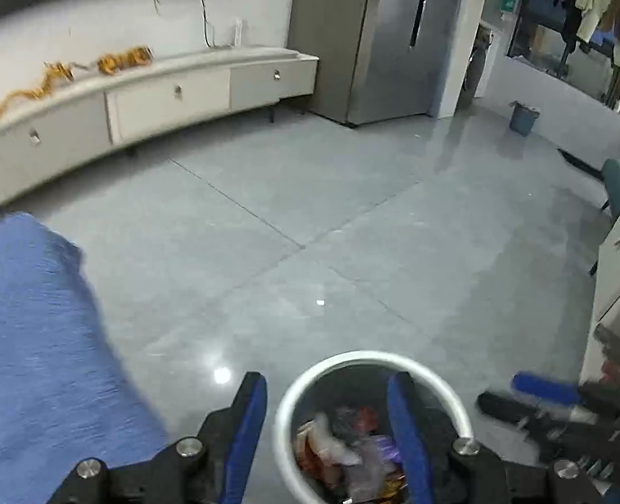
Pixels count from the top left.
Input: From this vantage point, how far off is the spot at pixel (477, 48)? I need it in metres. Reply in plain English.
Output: Maybe 2.52 m.
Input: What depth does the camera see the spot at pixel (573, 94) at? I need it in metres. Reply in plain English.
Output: I'd estimate 2.49 m.
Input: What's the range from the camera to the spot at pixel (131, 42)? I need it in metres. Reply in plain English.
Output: Somewhere near 1.23 m.
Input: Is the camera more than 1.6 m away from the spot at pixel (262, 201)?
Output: no
